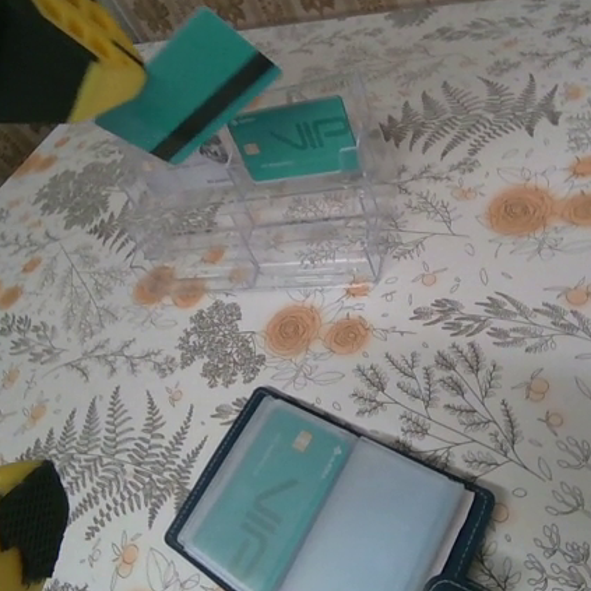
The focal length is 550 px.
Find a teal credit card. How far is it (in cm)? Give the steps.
Position in the image: (296, 139)
Opposite edges: (287, 106), (300, 176)
Size in pixels = sqrt((300 - 287)**2 + (176 - 106)**2) = 71 px
Real size ~ 5.1 cm
Distance from the camera = focal length * real size / size in pixels = 550 * 5.1 / 71 = 39.5 cm
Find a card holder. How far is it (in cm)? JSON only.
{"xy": [305, 516], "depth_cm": 28.0}
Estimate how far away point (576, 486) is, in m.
0.255
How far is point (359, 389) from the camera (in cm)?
32.7
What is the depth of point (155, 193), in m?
0.457
